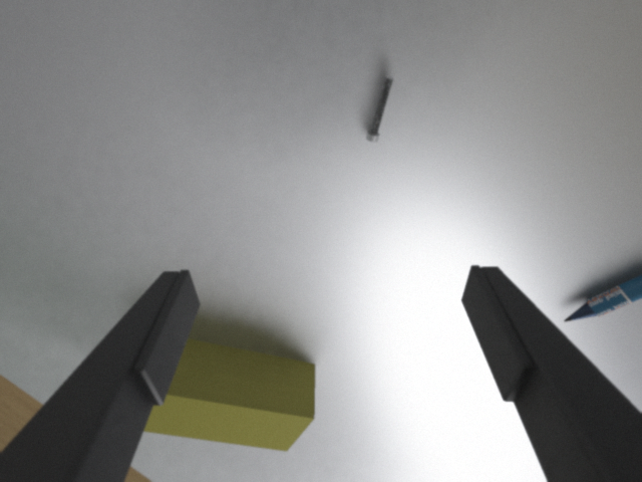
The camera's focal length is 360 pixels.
**Which of the block near (x=237, y=398) and the bolt near (x=379, y=110) is at the front, depth-wise?**
the bolt

**Determine whether the spot at (x=357, y=11) is positioned at a distance of less than 6 inches from the camera. Reply YES or NO.**
YES

**please estimate depth for the spot at (x=539, y=156)
Round it.**
roughly 5 inches

